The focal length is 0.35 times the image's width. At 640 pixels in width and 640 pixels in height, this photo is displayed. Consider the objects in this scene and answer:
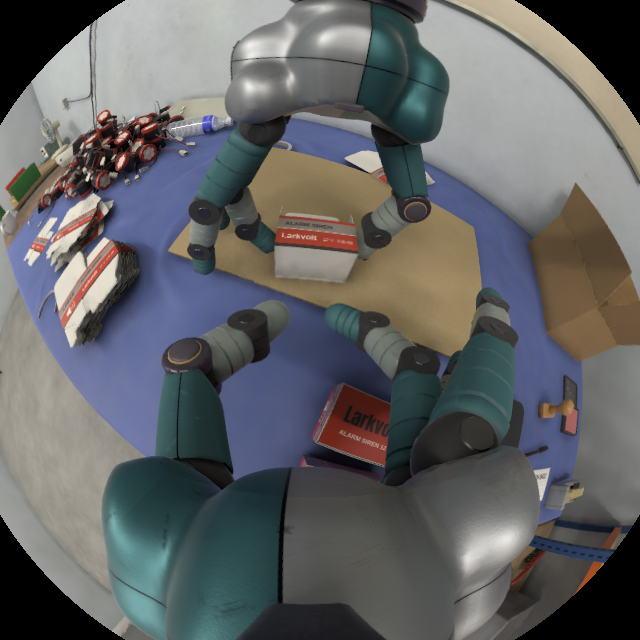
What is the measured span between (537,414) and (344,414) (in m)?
0.42

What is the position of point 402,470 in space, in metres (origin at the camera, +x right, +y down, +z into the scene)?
(0.034, 0.063, 0.075)

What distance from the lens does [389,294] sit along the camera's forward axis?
0.29m

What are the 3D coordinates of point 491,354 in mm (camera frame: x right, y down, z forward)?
(73, 15, 76)

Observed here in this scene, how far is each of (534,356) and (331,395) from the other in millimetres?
440

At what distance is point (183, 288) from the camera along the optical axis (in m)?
0.26

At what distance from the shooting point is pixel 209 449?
0.07 meters

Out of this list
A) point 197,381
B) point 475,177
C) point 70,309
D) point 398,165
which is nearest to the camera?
point 197,381

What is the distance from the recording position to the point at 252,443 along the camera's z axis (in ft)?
0.69

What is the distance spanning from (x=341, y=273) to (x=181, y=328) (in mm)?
210

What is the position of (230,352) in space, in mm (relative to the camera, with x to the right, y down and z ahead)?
(-58, 21, 138)

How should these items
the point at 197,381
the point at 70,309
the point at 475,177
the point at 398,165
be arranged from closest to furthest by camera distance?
the point at 197,381, the point at 398,165, the point at 70,309, the point at 475,177

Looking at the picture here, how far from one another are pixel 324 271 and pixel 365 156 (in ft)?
1.22

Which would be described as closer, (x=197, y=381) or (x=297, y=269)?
(x=197, y=381)

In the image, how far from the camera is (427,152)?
479mm

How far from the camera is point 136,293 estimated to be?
0.816ft

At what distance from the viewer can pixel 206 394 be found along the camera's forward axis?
0.10 m

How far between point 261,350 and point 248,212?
13.6 centimetres

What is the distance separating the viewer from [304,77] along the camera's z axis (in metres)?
0.07

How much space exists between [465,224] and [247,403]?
20.91 inches

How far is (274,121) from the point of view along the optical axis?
9.3cm

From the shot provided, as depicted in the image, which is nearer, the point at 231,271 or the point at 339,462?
the point at 339,462

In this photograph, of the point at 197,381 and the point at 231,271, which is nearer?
the point at 197,381
